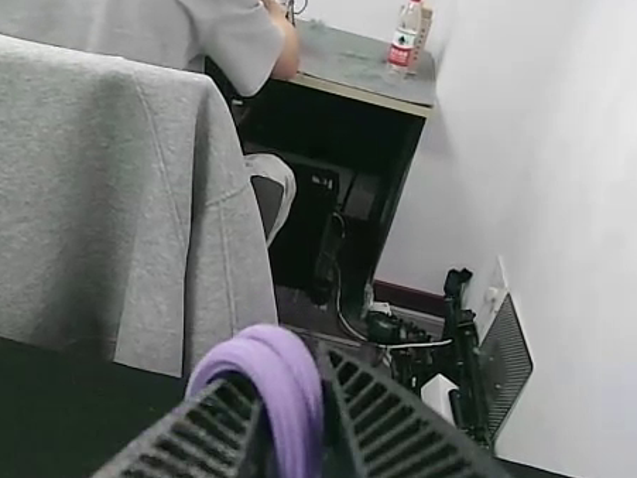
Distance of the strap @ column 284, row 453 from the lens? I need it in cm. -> 11.2 centimeters
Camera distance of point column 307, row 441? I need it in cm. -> 11.6 centimeters
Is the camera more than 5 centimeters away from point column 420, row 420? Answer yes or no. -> yes
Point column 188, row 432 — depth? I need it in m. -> 0.103 meters
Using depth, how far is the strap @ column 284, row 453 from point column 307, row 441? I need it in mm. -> 5 millimeters
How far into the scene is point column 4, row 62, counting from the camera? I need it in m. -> 0.585 meters
